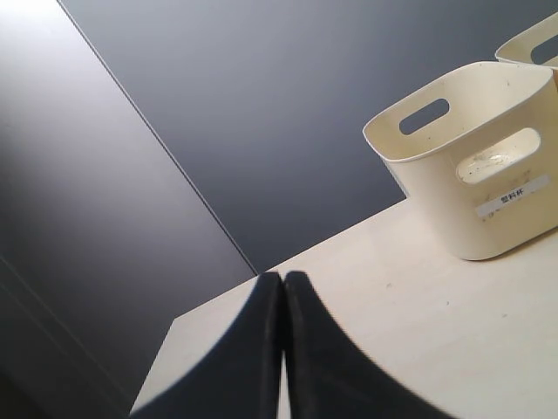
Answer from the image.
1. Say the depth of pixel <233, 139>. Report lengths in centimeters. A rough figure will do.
94
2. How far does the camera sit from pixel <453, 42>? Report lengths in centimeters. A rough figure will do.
84
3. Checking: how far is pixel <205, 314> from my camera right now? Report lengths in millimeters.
764
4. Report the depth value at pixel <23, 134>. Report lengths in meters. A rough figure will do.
1.03
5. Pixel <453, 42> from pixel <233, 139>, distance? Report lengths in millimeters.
484
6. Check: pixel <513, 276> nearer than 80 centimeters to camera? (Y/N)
Y.
